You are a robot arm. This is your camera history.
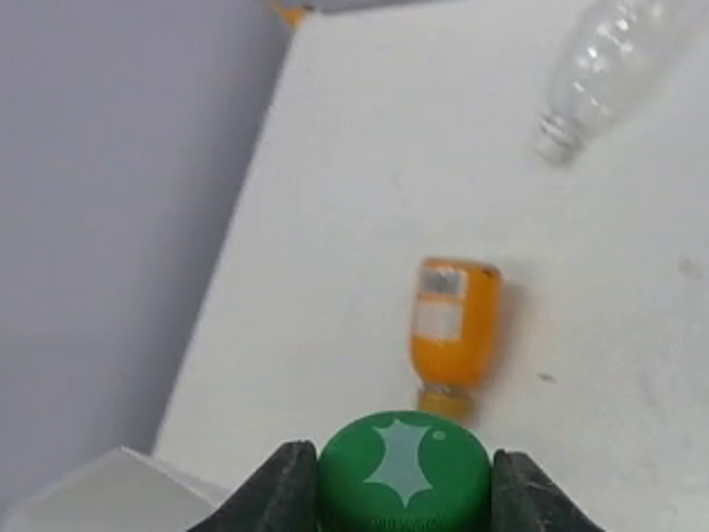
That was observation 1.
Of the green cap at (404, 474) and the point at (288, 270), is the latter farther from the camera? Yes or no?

yes

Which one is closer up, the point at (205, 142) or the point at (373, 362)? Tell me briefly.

The point at (373, 362).

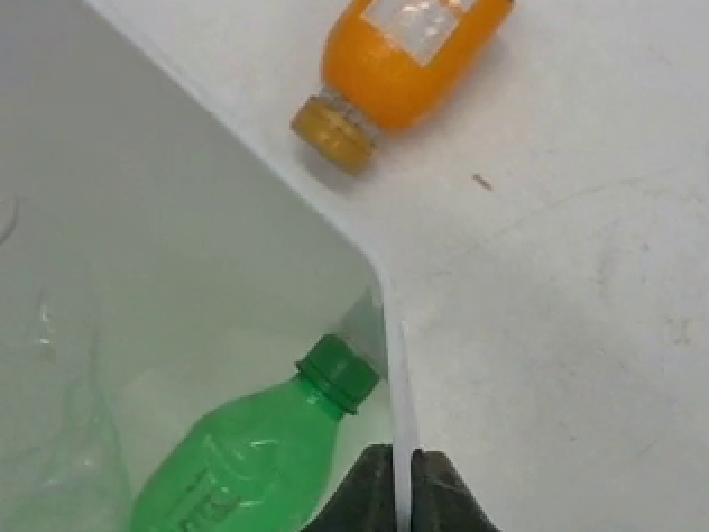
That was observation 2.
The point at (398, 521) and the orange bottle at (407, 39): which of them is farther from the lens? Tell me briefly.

The orange bottle at (407, 39), I'd say.

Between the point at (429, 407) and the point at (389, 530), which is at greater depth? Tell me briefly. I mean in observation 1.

It would be the point at (429, 407).

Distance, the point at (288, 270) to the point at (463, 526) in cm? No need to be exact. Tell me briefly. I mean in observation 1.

Just about 71 cm.

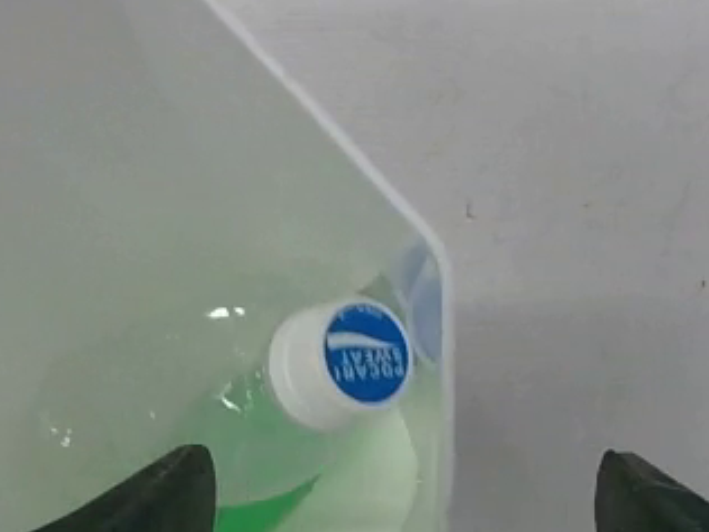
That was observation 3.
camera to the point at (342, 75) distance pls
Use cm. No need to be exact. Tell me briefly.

Somewhere near 44 cm.

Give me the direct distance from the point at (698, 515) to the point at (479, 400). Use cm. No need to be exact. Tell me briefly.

My estimate is 29 cm.

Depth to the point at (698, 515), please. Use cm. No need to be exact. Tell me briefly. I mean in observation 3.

The camera is 10 cm from the point at (698, 515).

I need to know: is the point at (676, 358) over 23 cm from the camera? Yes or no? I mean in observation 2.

yes

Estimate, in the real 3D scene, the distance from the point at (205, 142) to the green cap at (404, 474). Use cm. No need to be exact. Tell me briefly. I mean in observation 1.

The distance is about 85 cm.

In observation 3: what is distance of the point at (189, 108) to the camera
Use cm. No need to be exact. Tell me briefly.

Depth: 19 cm.

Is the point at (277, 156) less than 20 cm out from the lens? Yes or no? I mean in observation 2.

no

